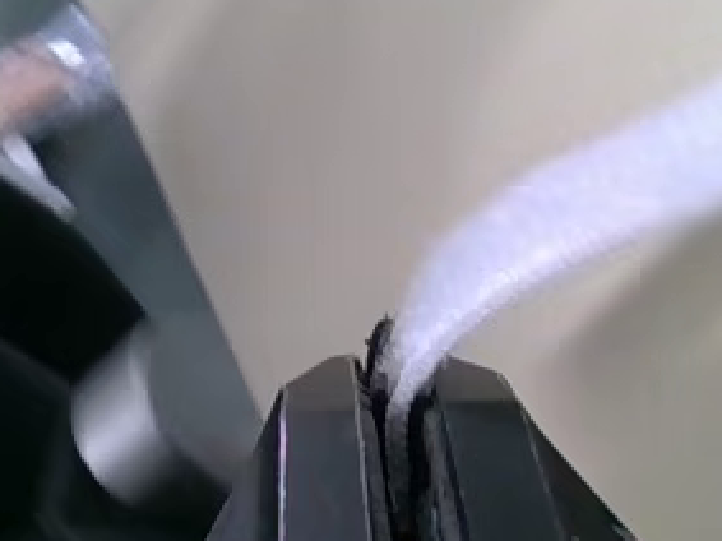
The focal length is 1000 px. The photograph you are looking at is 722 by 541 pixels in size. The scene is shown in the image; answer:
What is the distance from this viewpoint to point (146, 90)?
255 millimetres

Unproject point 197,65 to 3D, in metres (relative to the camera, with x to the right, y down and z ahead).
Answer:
(-0.040, -0.050, 0.246)

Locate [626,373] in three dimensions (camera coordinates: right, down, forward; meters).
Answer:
(0.038, 0.015, 0.144)

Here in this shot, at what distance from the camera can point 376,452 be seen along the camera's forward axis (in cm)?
7.7

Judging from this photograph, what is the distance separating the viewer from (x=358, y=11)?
0.219 metres

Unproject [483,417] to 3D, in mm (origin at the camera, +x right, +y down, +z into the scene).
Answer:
(10, 12, 81)

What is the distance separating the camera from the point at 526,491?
73 millimetres

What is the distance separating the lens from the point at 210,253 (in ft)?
0.700

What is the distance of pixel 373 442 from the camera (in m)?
0.078

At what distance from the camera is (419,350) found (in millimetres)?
89

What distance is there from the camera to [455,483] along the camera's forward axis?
0.242 ft

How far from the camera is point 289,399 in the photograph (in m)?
0.083
